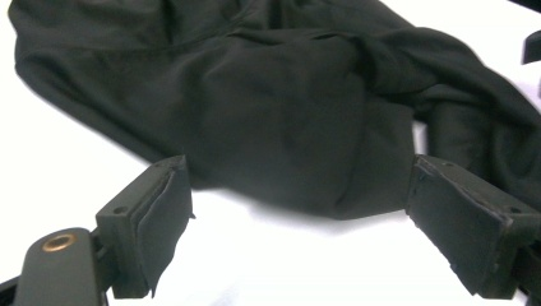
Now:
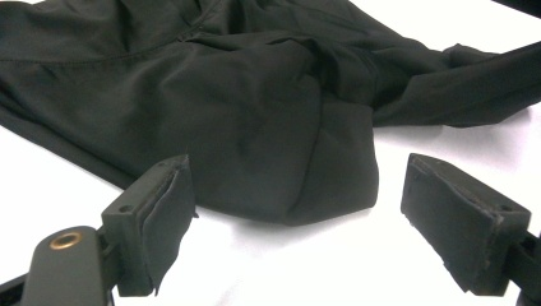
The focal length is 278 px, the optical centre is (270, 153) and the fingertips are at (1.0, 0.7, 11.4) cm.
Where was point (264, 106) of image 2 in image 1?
[311, 101]
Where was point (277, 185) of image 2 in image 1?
[324, 179]
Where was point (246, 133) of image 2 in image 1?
[293, 126]
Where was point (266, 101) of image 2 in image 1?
[312, 96]
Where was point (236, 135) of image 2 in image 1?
[282, 128]
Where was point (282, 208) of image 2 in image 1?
[328, 202]
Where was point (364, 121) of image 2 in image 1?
[405, 122]
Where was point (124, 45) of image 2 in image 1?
[168, 37]
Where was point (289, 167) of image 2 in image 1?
[335, 162]
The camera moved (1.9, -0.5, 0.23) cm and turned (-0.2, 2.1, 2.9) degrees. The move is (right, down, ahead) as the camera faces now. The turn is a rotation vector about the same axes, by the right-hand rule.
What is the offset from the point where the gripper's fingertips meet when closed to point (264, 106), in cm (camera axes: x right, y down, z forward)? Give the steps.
Same point in image 1: (311, 101)
Lens distortion: small
Without the rotation = (311, 101) rotated by (0.2, -2.1, -2.9) degrees = (298, 98)
Parallax in x = 298 - 264 = 34 px
Pixels from centre = 298 - 270 = 28 px
Depth = (focal length · move right - pixels from centre · move ahead) / parallax = (278 · 1.9 - 28 · 0.23) / 34 = (528.2 - 6.44) / 34 = 521.76 / 34 = 15.3 cm
Right of the camera = (x - centre x) · depth / focal length = (264 - 270) · 15.3 / 278 = -0.3 cm
Down from the camera = (y - centre y) · depth / focal length = (106 - 153) · 15.3 / 278 = -2.6 cm
From the fingertips = (right, down, depth) - fingertips = (-0.3, -2.6, 15.3) - (1.0, 0.7, 11.4) = (-1.3, -3.3, 3.9) cm
Would the fingertips close on that exact spot? no
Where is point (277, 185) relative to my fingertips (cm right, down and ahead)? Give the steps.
Same point in image 1: (324, 179)
Lens distortion: small
Without the rotation = (324, 179) rotated by (0.2, -2.1, -2.9) degrees = (315, 175)
Parallax in x = 315 - 277 = 38 px
Pixels from centre = 315 - 270 = 45 px
Depth = (focal length · move right - pixels from centre · move ahead) / parallax = (278 · 1.9 - 45 · 0.23) / 38 = (528.2 - 10.35) / 38 = 517.85 / 38 = 13.6 cm
Right of the camera = (x - centre x) · depth / focal length = (277 - 270) · 13.6 / 278 = 0.3 cm
Down from the camera = (y - centre y) · depth / focal length = (185 - 153) · 13.6 / 278 = 1.6 cm
From the fingertips = (right, down, depth) - fingertips = (0.3, 1.6, 13.6) - (1.0, 0.7, 11.4) = (-0.7, 0.9, 2.2) cm
Would the fingertips close on that exact spot? no
